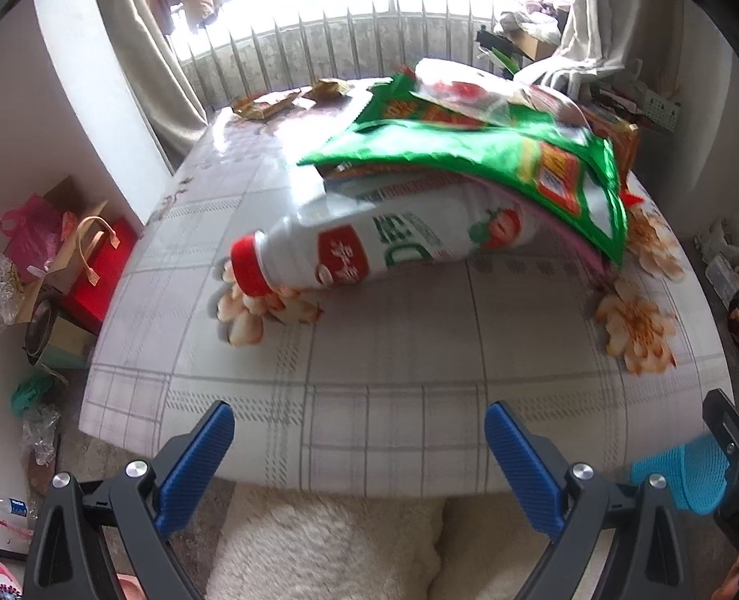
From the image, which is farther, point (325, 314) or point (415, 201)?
point (325, 314)

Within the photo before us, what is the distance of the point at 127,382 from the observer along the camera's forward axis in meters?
0.17

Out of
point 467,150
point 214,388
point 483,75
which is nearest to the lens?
point 467,150

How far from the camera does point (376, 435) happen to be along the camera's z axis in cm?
15.0

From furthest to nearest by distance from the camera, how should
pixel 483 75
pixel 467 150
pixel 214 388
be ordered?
1. pixel 483 75
2. pixel 214 388
3. pixel 467 150

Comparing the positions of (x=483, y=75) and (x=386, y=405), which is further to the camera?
(x=483, y=75)

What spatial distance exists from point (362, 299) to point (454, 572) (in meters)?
0.18

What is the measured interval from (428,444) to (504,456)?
6.3 centimetres

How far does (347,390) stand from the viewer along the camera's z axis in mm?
164

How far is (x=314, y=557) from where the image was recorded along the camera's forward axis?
126mm

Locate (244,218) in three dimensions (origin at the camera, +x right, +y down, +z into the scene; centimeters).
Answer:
(-11.4, -7.7, 26.3)

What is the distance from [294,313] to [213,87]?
226.6 centimetres

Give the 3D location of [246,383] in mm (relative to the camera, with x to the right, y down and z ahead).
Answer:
(-73, 49, 170)

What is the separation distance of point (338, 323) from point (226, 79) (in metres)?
2.25

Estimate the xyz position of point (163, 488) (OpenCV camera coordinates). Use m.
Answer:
(-0.052, 0.047, 0.055)

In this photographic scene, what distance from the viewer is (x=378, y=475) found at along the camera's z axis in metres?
0.14

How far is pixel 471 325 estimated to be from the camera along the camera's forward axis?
18.0 cm

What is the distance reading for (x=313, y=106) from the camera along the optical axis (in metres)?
0.43

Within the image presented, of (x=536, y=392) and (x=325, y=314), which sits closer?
(x=536, y=392)

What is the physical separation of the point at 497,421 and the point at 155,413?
20.0 centimetres

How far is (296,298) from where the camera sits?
20.3 centimetres

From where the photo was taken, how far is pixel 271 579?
0.12 metres

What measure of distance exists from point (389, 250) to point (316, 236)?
0.132 ft
